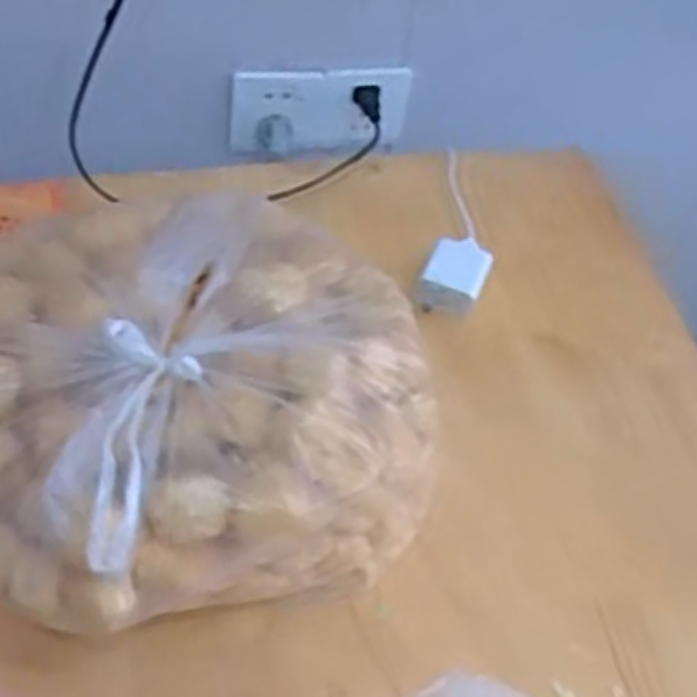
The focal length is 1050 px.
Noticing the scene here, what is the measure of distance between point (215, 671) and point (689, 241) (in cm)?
103.1

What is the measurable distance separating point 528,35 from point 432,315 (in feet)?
1.446

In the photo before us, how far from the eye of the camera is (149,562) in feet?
1.713

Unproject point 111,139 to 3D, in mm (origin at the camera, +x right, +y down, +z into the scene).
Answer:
(-237, -209, 1038)

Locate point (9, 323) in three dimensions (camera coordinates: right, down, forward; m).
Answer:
(-0.182, -0.013, 0.558)

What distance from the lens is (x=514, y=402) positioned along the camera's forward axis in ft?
2.615

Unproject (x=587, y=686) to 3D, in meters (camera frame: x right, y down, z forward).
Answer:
(0.144, 0.203, 0.633)

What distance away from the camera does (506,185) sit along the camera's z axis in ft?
3.146

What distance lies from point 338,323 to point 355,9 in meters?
0.515

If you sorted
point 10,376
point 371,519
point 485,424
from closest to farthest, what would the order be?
point 10,376 < point 371,519 < point 485,424

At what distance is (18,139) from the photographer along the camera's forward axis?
1055mm

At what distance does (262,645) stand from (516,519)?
19.3cm

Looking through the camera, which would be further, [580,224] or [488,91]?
[488,91]

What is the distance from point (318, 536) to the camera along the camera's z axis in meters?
0.586

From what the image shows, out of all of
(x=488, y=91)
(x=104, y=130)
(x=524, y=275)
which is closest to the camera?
(x=524, y=275)

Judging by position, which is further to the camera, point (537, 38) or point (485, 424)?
point (537, 38)

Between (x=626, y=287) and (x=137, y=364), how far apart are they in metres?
0.512

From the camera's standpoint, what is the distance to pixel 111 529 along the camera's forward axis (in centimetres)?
49.0

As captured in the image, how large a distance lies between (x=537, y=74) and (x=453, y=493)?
625 mm

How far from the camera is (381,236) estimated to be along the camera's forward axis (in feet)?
2.746

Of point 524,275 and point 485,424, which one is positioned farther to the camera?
point 524,275

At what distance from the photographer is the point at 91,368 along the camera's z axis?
0.538m

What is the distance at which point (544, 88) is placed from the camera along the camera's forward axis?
1.182 m
